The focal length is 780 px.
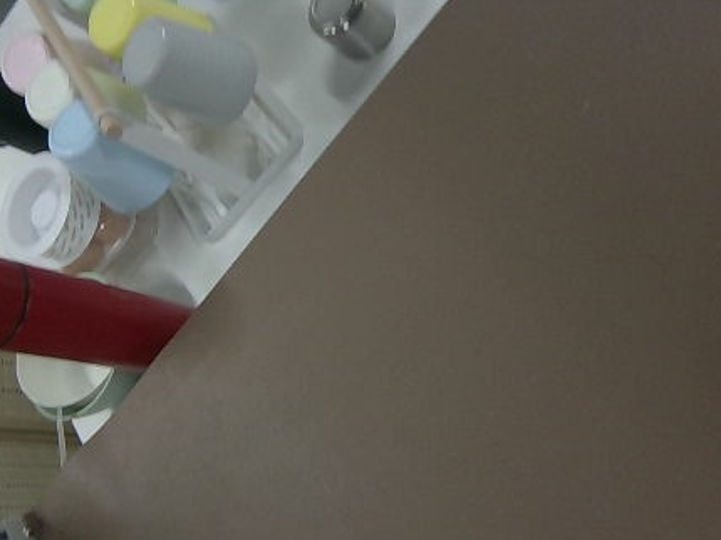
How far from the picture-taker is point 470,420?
0.389 meters

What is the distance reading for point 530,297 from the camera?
379 millimetres

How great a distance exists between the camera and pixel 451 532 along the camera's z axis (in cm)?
38.9

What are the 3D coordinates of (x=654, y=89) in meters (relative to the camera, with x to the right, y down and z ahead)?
(0.133, -0.082, 0.358)

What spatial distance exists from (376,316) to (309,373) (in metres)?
0.051

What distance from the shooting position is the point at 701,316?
0.350 metres

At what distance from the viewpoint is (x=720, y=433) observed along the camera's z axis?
0.347 meters

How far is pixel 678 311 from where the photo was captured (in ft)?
1.161

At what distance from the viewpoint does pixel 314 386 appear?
16.84 inches

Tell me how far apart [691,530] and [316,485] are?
0.183 m

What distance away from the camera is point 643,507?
1.173 ft

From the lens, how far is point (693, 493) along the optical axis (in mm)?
350

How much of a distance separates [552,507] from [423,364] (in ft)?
0.293

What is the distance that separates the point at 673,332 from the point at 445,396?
0.111 m

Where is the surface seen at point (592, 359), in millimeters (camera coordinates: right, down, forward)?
(107, 41, 368)

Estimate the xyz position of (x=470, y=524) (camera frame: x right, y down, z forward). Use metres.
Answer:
(0.053, 0.123, 0.386)
